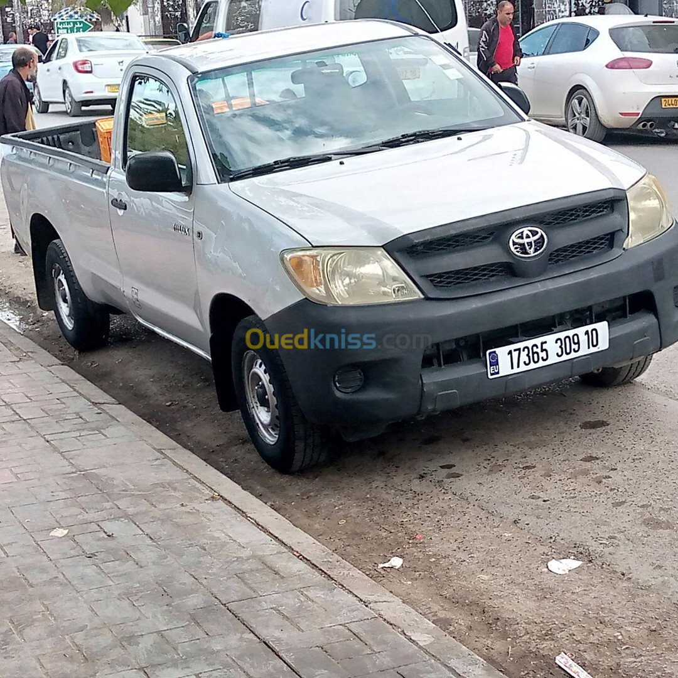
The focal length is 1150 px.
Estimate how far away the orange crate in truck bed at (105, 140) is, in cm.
844.5
